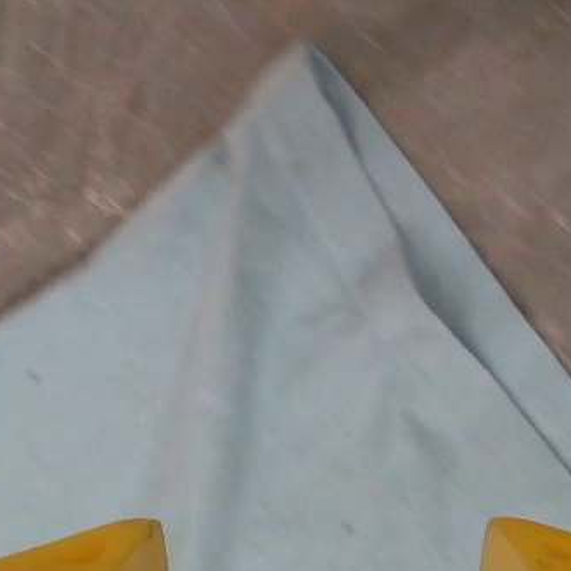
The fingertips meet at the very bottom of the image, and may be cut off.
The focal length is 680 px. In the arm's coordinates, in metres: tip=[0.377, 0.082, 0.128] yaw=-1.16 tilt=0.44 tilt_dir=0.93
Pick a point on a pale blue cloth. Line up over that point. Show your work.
Pale blue cloth: pixel (288, 371)
Where the gripper would land: (407, 386)
Gap right in the image ~ -0.036 m
Gap up in the image ~ 0.004 m
Image right, in the arm's axes = (cos(yaw), sin(yaw)) = (cos(-1.16), sin(-1.16)) = (0.399, -0.917)
Image up, in the arm's axes = (-sin(yaw), cos(yaw)) = (0.917, 0.399)
Move = gap right * image right + gap up * image up = -0.036 * (0.399, -0.917) + 0.004 * (0.917, 0.399) = (-0.011, 0.035) m
Target = tip + move = (0.377, 0.082) + (-0.011, 0.035) = (0.366, 0.117) m
Distance to move = sqrt((-0.011)**2 + 0.035**2) = 0.037 m
Lined up already (within 0.02 m)? 0.037 >= 0.02, so no
